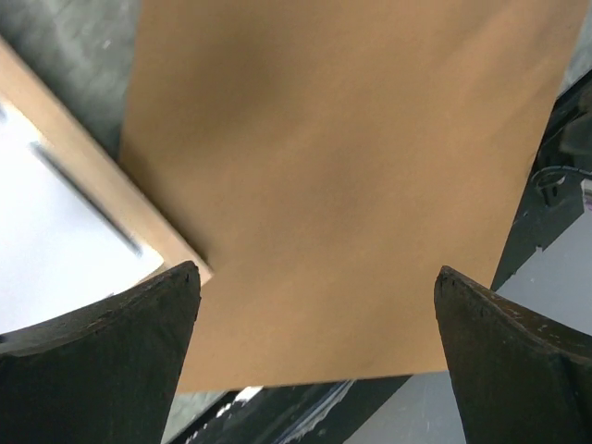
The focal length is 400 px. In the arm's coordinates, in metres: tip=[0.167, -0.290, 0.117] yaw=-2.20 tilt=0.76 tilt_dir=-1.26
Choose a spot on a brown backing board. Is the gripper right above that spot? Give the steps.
Brown backing board: pixel (335, 124)
Going straight down, the gripper lands at: (237, 208)
Gap right in the picture ≈ 0.063 m
Gap up in the picture ≈ 0.047 m
Picture right, in the arm's axes = (cos(yaw), sin(yaw)) = (cos(-2.20), sin(-2.20)) = (-0.589, -0.808)
Picture up, in the arm's axes = (-sin(yaw), cos(yaw)) = (0.808, -0.589)
Move = gap right × picture right + gap up × picture up = 0.063 × (-0.589, -0.808) + 0.047 × (0.808, -0.589) = (0.001, -0.079) m
Goal = tip + move = (0.167, -0.290) + (0.001, -0.079) = (0.168, -0.369) m
Distance to move = √(0.001² + (-0.079)²) = 0.079 m
Lined up (within 0.02 m)? 0.079 ≥ 0.02, so no
